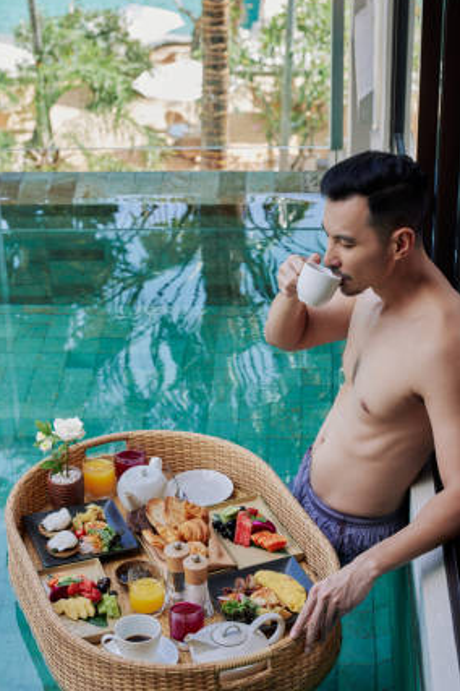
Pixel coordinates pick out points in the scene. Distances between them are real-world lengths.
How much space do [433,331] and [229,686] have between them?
922 millimetres

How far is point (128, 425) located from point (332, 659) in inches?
65.6

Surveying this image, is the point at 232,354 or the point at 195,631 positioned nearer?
the point at 195,631

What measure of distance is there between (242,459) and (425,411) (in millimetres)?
761

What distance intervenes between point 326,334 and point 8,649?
122 centimetres

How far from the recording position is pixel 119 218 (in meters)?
5.92

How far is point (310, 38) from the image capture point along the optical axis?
6691mm

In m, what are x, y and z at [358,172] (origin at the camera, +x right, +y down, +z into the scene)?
(0.27, -0.37, 2.30)

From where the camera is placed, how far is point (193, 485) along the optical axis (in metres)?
3.15

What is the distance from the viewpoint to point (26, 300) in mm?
5077

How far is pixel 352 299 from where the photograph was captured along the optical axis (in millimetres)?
2860

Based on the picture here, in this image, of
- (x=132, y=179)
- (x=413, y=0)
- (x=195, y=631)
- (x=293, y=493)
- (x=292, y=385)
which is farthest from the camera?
(x=132, y=179)

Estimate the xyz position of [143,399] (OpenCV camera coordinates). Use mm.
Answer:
(-346, 217, 4274)

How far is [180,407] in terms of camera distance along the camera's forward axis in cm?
421

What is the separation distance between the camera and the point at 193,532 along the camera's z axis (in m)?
2.87

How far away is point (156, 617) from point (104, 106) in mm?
5070

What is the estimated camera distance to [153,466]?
3.10 m

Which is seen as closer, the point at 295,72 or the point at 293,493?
the point at 293,493

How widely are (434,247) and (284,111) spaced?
3590mm

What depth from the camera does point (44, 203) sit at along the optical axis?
611 cm

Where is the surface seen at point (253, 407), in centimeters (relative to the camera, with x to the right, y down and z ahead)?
(9, 24, 416)

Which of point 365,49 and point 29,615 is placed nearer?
point 29,615

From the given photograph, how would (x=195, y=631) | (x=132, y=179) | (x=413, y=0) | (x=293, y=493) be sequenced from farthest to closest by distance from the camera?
1. (x=132, y=179)
2. (x=413, y=0)
3. (x=293, y=493)
4. (x=195, y=631)
